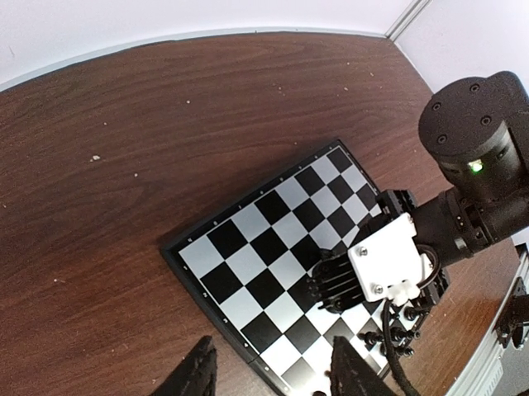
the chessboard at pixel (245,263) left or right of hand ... left
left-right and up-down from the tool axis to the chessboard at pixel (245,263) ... 0.030 meters to the left; 0.079 meters down
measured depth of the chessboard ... 0.275 meters
